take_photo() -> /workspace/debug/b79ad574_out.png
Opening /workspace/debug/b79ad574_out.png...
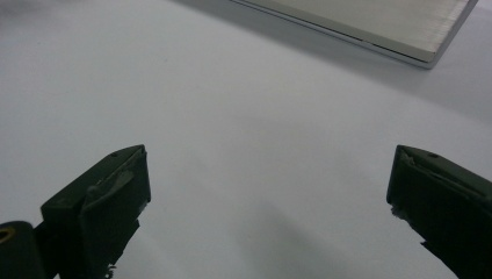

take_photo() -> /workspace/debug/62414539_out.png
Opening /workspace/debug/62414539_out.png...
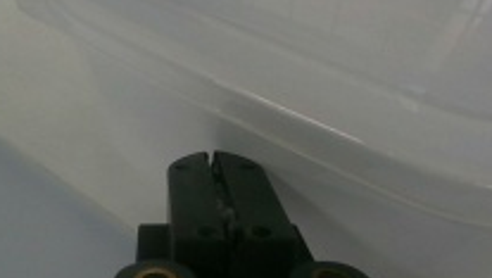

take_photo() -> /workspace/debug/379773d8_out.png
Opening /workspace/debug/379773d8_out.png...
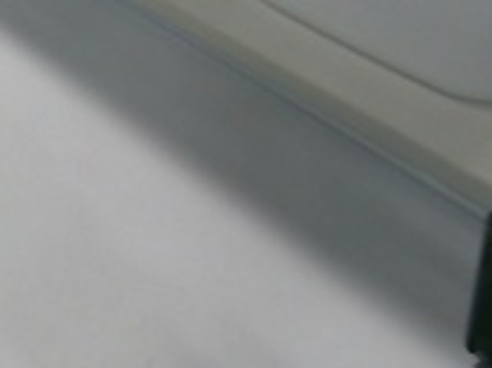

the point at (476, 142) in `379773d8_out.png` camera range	19.5cm.
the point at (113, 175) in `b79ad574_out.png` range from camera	7.0cm.
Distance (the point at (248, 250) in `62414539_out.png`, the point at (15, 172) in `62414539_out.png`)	12.5cm.
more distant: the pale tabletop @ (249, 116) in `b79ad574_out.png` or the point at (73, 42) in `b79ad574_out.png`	The point at (73, 42) in `b79ad574_out.png`.
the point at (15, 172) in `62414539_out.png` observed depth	17.2cm.
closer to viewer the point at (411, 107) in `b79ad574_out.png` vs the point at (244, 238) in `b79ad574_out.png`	The point at (244, 238) in `b79ad574_out.png`.
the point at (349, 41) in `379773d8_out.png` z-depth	21.5cm.
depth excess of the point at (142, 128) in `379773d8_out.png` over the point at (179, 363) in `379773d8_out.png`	5.0cm.
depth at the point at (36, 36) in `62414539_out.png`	19.6cm.
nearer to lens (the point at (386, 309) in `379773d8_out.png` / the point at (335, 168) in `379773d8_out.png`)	The point at (386, 309) in `379773d8_out.png`.
